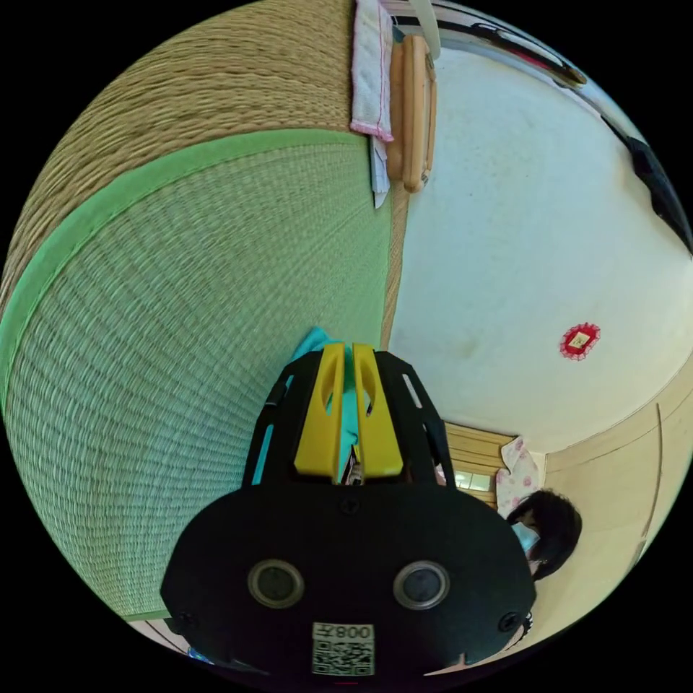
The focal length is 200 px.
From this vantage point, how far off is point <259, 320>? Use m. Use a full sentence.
Point <259, 320> lies at roughly 0.211 m from the camera.
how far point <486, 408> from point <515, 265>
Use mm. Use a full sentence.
The actual distance between point <486, 408> and point <515, 265> is close to 1908 mm.
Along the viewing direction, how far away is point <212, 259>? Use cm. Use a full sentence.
The distance from the camera to point <212, 259> is 12.8 cm.
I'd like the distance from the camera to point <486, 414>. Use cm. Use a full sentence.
The camera sees point <486, 414> at a depth of 228.5 cm.
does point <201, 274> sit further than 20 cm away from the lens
no
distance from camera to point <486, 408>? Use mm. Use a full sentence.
In camera coordinates, point <486, 408> has a depth of 2148 mm.
